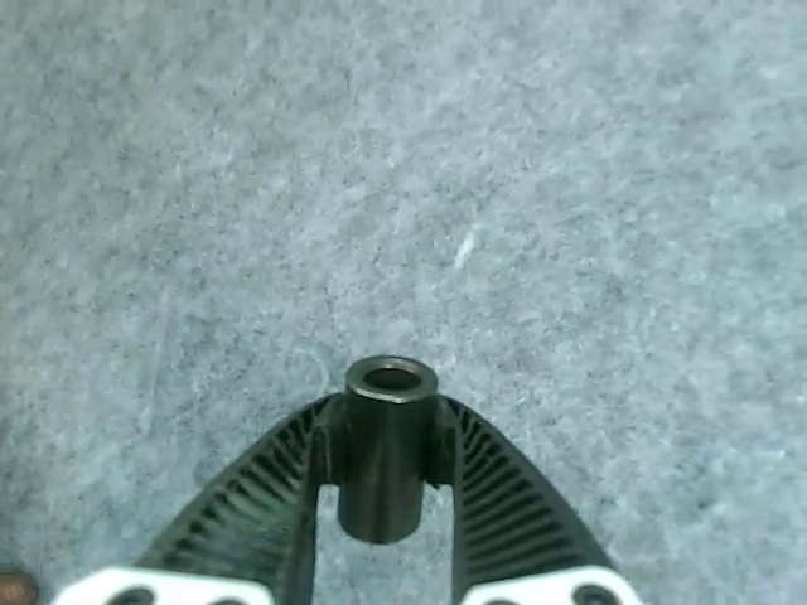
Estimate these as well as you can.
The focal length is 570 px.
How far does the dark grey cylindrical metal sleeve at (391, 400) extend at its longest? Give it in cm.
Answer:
3.8
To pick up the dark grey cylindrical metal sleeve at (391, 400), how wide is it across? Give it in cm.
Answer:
1.6
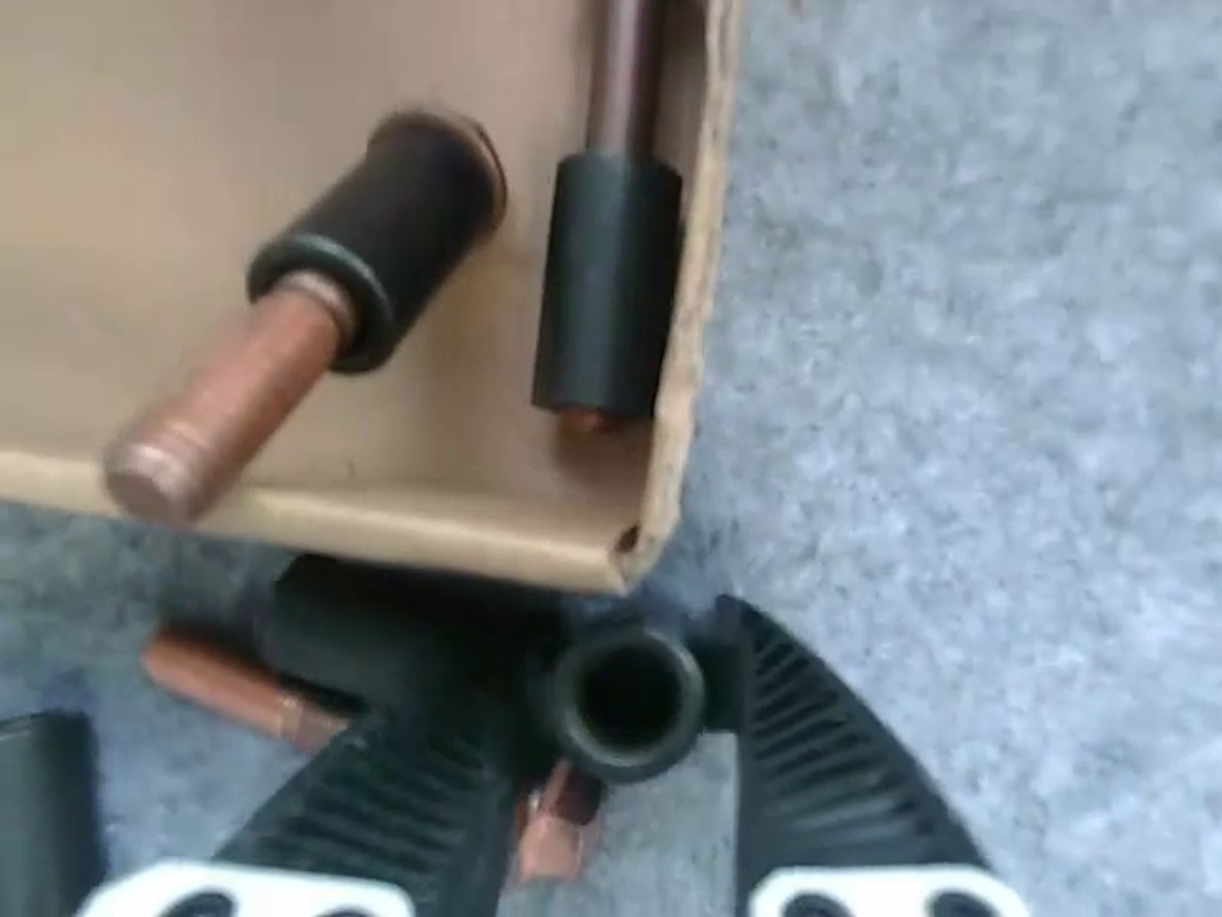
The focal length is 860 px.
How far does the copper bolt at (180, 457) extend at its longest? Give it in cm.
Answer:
3.1
